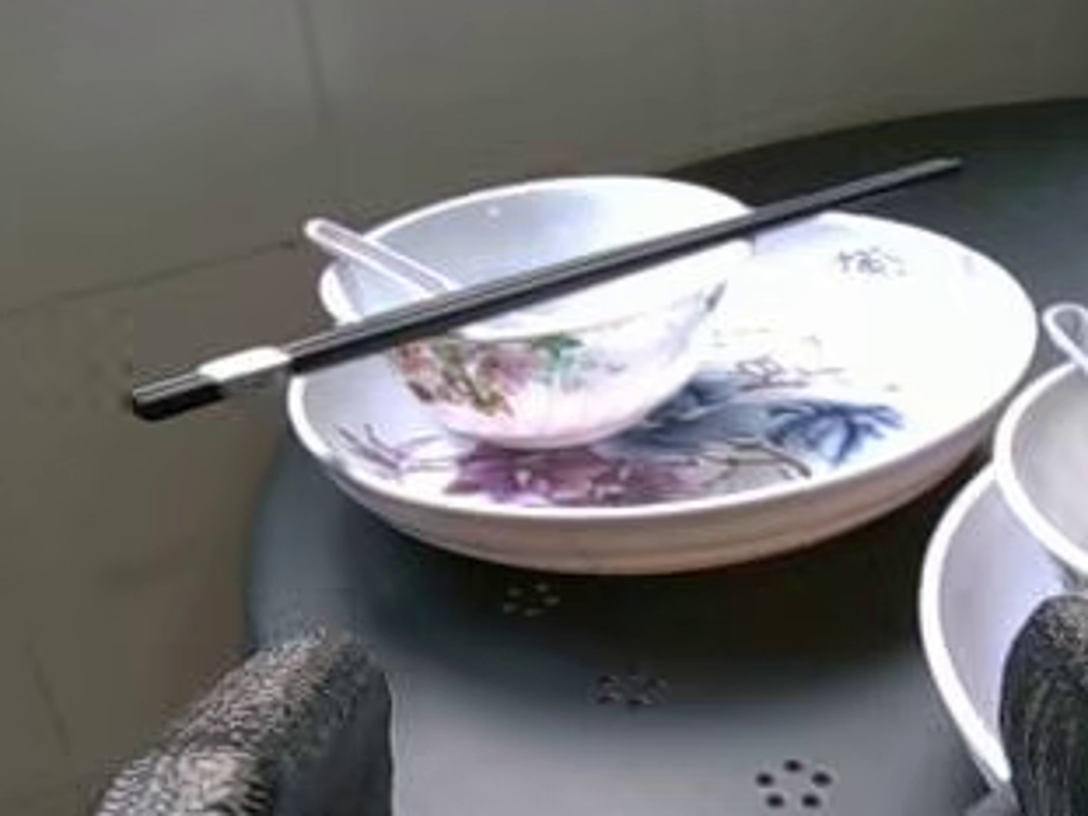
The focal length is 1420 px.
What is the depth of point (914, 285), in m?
0.46
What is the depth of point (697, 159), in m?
0.71
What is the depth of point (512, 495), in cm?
41.5
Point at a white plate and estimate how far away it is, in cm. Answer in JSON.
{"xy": [872, 341], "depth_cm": 45.5}
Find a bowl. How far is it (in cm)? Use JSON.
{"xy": [554, 376], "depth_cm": 39.8}
